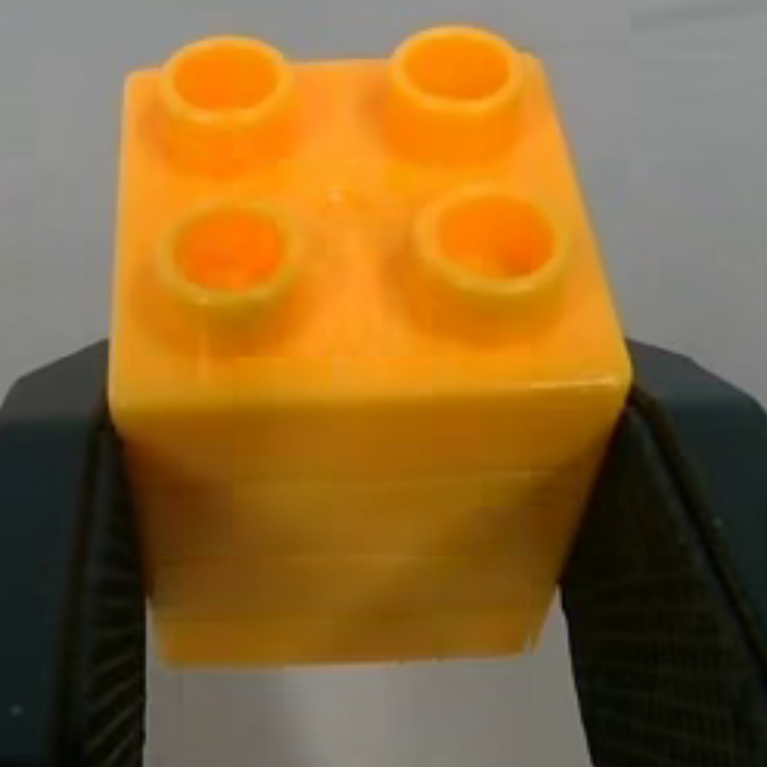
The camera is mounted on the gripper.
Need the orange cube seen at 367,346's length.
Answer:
46 mm
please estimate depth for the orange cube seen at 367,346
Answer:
77 mm
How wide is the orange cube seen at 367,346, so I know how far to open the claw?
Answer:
32 mm
